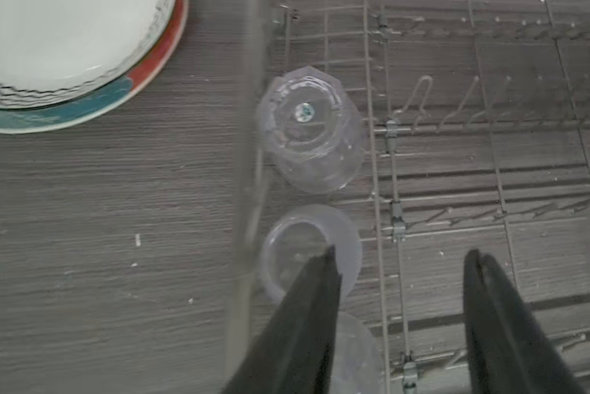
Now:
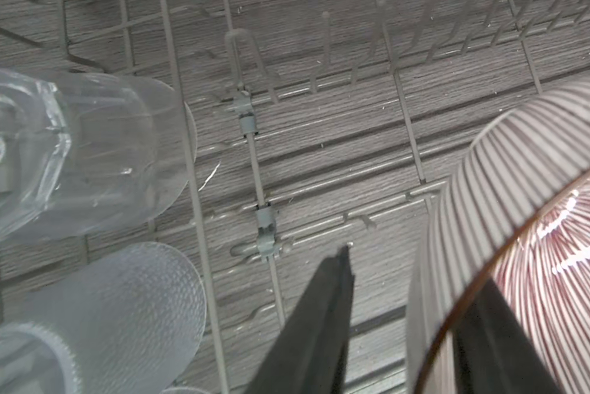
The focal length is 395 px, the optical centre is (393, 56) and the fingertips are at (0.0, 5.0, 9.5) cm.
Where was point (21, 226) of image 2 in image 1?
[316, 156]
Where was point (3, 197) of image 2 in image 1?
[309, 139]
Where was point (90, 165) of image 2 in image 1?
[346, 136]
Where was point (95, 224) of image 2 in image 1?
[332, 174]
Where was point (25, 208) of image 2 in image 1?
[322, 147]
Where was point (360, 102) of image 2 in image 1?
[453, 151]
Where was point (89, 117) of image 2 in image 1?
[348, 108]
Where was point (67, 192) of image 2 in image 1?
[336, 146]
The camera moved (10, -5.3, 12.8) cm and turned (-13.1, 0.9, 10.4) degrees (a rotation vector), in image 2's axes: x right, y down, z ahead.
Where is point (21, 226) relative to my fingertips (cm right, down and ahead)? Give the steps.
Match in image 1: (316, 156)
Lens distortion: small
Corrected for the turn = (316, 156) rotated by (13.1, -0.9, -10.4) degrees = (323, 77)
Parallax in x = 323 - 21 = 302 px
Pixels from centre = 323 - 393 = -70 px
Depth = (focal length × move right - pixels from centre × move ahead) / parallax = (395 × 10 - (-70) × 12.8) / 302 = (3950 - (-896)) / 302 = 4846 / 302 = 16.0 cm
Right of the camera ≈ -15.2 cm
Down from the camera ≈ 6.5 cm
From the fingertips = (right, down, depth) - fingertips = (-15.2, 6.5, 16.0) - (0.0, 5.0, 9.5) = (-15.2, 1.5, 6.5) cm
Between the fingers? no
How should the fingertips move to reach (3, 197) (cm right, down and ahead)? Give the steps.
Match in image 1: (309, 139)
Lens distortion: small
Corrected for the turn = (309, 139) rotated by (13.1, -0.9, -10.4) degrees = (313, 62)
Parallax in x = 313 - 3 = 310 px
Pixels from centre = 313 - 393 = -80 px
Depth = (focal length × move right - pixels from centre × move ahead) / parallax = (395 × 10 - (-80) × 12.8) / 310 = (3950 - (-1024)) / 310 = 4974 / 310 = 16.0 cm
Right of the camera ≈ -15.9 cm
Down from the camera ≈ 5.4 cm
From the fingertips = (right, down, depth) - fingertips = (-15.9, 5.4, 16.0) - (0.0, 5.0, 9.5) = (-15.9, 0.4, 6.5) cm
Between the fingers? no
